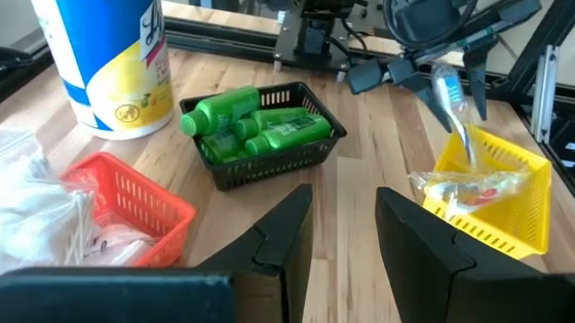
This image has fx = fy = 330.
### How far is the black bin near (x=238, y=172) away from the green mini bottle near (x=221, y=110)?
Around 66 mm, point to point.

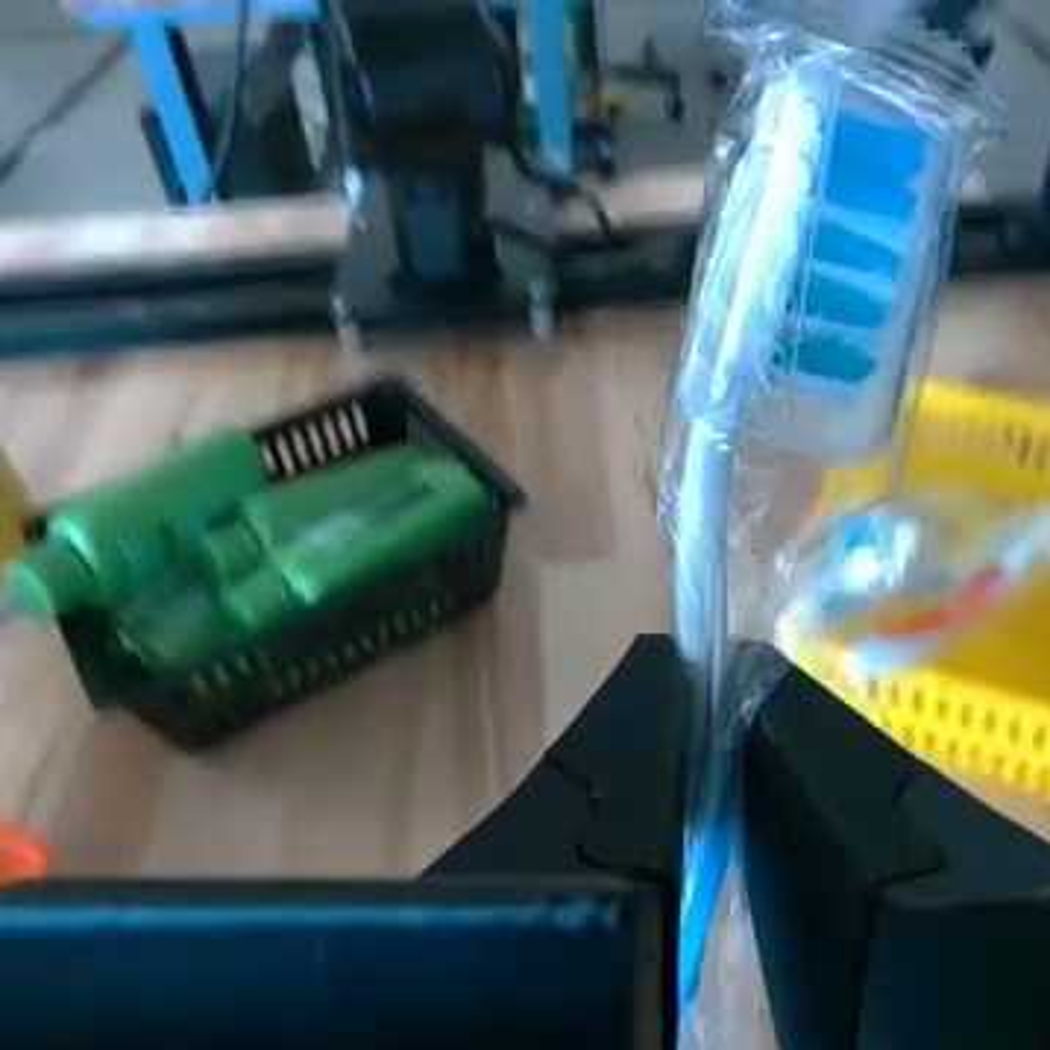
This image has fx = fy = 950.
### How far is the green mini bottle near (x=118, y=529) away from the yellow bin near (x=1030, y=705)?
Around 291 mm, point to point.

